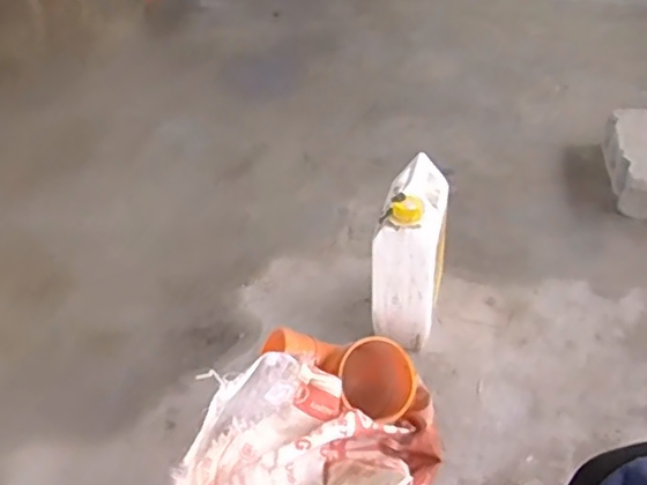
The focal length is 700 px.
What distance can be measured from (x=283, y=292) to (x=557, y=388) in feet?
1.656

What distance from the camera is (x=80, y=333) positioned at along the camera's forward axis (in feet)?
3.778

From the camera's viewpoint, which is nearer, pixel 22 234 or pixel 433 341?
pixel 433 341

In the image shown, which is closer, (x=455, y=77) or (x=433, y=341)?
(x=433, y=341)

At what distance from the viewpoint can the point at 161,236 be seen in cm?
148.8

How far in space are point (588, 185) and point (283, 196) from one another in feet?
2.354

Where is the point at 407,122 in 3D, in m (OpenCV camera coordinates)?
(0.210, -0.299, 1.751)

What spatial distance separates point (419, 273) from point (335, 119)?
826mm

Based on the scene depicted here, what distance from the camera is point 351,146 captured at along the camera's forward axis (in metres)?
1.709

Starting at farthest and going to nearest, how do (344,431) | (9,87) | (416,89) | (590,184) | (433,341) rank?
(9,87) → (416,89) → (590,184) → (433,341) → (344,431)

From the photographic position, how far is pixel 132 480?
101.8 centimetres

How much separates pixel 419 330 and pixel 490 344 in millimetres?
131

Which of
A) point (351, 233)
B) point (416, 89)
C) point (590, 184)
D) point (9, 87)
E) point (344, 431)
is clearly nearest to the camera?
point (344, 431)

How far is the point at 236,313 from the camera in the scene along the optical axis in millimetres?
1220

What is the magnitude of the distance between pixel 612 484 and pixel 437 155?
1393 mm

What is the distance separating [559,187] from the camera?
5.134 feet

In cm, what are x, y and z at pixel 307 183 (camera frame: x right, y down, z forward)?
(-3.4, -13.7, 163.4)

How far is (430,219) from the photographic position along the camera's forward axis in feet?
3.565

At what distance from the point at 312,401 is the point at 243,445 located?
101 mm

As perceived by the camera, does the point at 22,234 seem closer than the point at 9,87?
Yes

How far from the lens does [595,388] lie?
3.530 ft

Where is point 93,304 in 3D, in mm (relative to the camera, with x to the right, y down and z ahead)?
(-368, 100, 1185)

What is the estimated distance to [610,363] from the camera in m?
1.111
